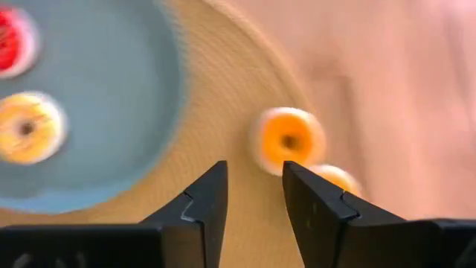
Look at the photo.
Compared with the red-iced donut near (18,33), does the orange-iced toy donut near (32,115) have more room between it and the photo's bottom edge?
no
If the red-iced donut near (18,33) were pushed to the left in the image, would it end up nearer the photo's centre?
no
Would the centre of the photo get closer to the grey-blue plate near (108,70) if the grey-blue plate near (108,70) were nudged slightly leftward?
no
